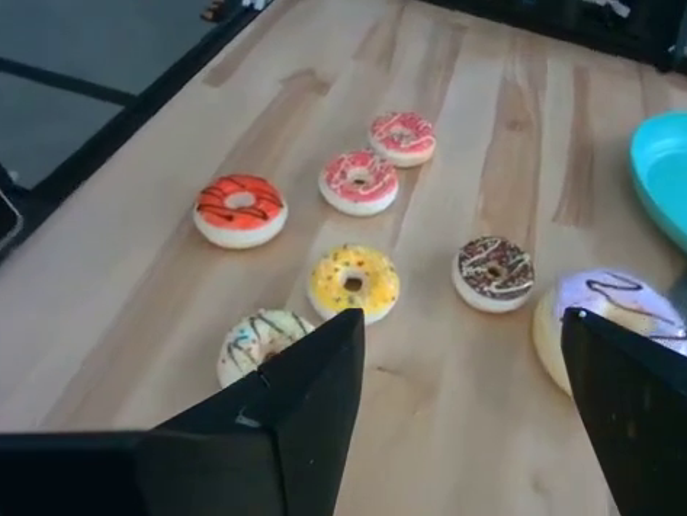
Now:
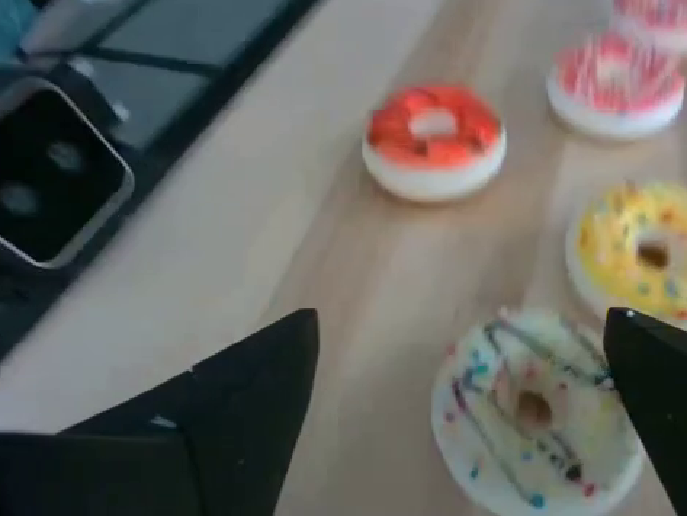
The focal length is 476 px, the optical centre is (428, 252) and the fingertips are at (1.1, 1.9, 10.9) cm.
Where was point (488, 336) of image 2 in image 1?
[251, 322]
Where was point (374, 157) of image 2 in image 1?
[200, 219]
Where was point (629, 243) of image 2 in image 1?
[338, 276]
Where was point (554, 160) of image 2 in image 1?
[318, 225]
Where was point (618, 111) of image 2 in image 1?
[354, 200]
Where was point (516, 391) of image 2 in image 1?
[263, 350]
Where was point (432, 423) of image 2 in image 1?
[216, 366]
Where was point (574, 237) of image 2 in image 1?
[309, 272]
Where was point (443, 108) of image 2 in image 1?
[247, 192]
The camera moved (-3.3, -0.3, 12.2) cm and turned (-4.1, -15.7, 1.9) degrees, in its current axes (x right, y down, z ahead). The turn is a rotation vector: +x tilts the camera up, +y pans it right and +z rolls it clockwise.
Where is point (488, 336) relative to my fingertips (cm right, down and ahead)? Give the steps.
In image 1: (251, 322)
Lens distortion: small
Corrected for the turn = (251, 322) rotated by (4.1, 15.7, -1.9) degrees = (391, 288)
Parallax in x = 391 - 488 = -97 px
Pixels from centre = 391 - 428 = -37 px
Depth = (focal length * move right - pixels from centre * move ahead) / parallax = (476 * (-3.3) - (-37) * 12.2) / (-97) = (-1570.8 - (-451.4)) / (-97) = -1119.4 / (-97) = 11.5 cm
Right of the camera = (x - centre x) * depth / focal length = (488 - 428) * 11.5 / 476 = 1.4 cm
Down from the camera = (y - centre y) * depth / focal length = (336 - 252) * 11.5 / 476 = 2.0 cm
Offset = (right, down, depth) - fingertips = (1.4, 2.0, 11.5) - (1.1, 1.9, 10.9) = (0.3, 0.1, 0.6) cm
Between the fingers? yes
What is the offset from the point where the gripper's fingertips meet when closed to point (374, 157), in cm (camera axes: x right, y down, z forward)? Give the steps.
In image 1: (200, 219)
Lens distortion: small, but there's too little parallax to triangulate reliably
Depth by eye: about 15.8 cm
Right of the camera = (x - centre x) * depth / focal length = (374 - 428) * 15.8 / 476 = -1.8 cm
Down from the camera = (y - centre y) * depth / focal length = (157 - 252) * 15.8 / 476 = -3.2 cm
Offset = (right, down, depth) - fingertips = (-1.8, -3.2, 15.8) - (1.1, 1.9, 10.9) = (-2.9, -5.1, 4.9) cm
Between the fingers? no
